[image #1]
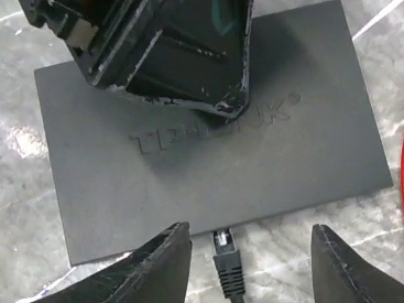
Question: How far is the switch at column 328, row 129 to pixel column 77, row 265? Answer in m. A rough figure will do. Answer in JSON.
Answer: {"answer_m": 0.14}

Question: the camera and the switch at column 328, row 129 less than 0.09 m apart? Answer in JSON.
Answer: {"answer": false}

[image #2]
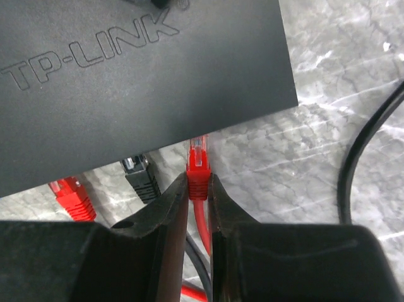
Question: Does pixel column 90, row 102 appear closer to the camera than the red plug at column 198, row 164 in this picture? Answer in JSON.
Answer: {"answer": true}

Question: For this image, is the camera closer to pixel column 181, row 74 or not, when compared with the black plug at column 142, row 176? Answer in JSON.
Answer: {"answer": true}

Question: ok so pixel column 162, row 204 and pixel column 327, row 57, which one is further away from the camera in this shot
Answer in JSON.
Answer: {"answer": "pixel column 327, row 57"}

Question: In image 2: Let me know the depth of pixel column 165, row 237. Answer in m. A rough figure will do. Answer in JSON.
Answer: {"answer_m": 0.07}

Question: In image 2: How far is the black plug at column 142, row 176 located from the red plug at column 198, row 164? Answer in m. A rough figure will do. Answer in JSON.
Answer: {"answer_m": 0.03}

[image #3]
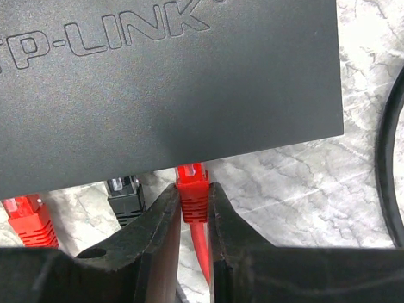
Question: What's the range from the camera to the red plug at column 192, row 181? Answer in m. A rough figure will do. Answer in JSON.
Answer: {"answer_m": 0.14}

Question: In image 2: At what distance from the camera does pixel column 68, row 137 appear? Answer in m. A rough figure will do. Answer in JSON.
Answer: {"answer_m": 0.11}

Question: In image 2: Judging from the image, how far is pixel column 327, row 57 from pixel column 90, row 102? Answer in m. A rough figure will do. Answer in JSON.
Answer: {"answer_m": 0.12}

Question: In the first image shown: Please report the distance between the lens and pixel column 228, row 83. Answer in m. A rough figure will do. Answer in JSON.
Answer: {"answer_m": 0.19}

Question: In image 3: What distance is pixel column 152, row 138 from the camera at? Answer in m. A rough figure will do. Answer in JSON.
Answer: {"answer_m": 0.12}

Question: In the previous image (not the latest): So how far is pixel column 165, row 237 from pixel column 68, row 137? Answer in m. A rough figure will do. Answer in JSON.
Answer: {"answer_m": 0.08}

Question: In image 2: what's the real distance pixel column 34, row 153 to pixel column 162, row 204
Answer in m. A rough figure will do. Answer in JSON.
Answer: {"answer_m": 0.07}

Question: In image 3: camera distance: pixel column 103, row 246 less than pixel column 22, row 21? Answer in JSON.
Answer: {"answer": true}

